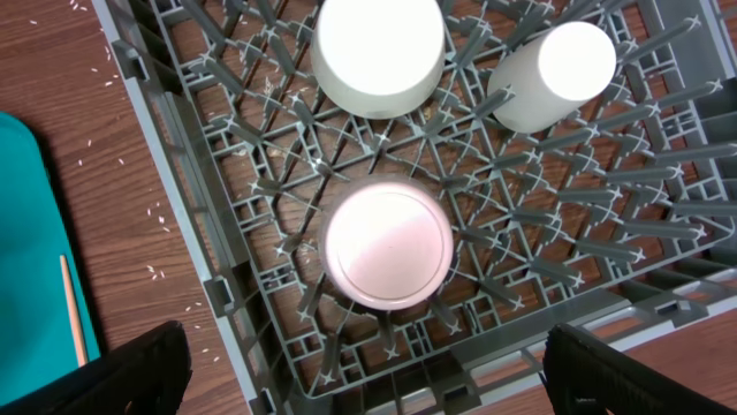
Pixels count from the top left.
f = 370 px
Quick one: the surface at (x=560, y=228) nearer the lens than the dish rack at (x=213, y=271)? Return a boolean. false
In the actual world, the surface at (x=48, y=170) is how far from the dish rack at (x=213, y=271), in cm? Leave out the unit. 23.7
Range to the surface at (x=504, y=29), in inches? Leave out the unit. 14.7
